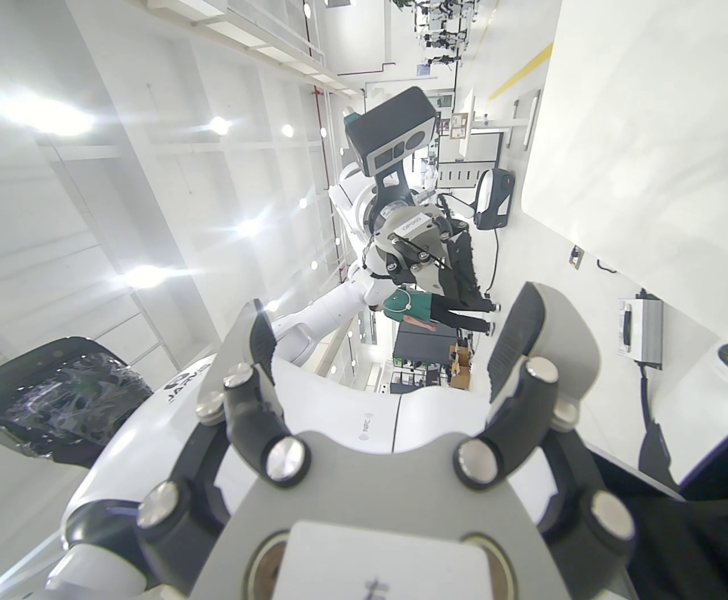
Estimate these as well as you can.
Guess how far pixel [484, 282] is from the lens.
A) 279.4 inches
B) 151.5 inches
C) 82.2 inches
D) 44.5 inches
B
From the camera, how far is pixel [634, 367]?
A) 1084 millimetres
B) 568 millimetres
A
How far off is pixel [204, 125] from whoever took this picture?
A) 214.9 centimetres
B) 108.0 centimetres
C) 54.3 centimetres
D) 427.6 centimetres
D
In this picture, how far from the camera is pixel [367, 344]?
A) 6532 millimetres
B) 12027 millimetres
A
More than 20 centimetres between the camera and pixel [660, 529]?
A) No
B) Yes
B
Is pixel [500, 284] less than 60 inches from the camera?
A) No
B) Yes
A
